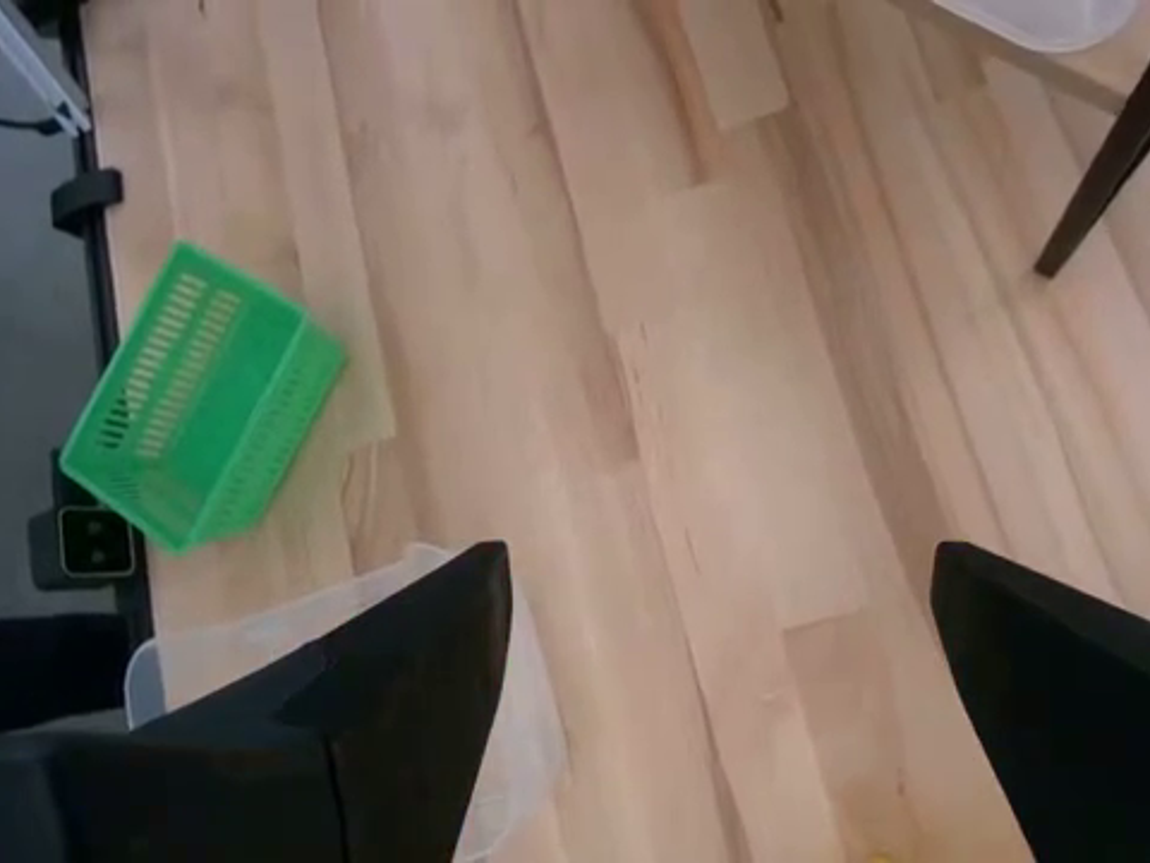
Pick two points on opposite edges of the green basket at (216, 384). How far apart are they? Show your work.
Physical size ≈ 12.1 cm
Edges: (112, 359), (291, 457)
Size in the image = sqrt((291 - 112)^2 + (457 - 359)^2) = 204 px
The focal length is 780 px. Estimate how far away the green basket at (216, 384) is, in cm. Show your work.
Distance from the camera = focal length * physical size / size in the image = 780 * 12.1 / 204 = 46.3 cm
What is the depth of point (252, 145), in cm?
52.4
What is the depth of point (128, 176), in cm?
55.1
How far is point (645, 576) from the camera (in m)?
0.409
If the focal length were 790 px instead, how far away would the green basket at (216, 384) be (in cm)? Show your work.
Distance from the camera = focal length * physical size / size in the image = 790 * 12.1 / 204 = 46.9 cm
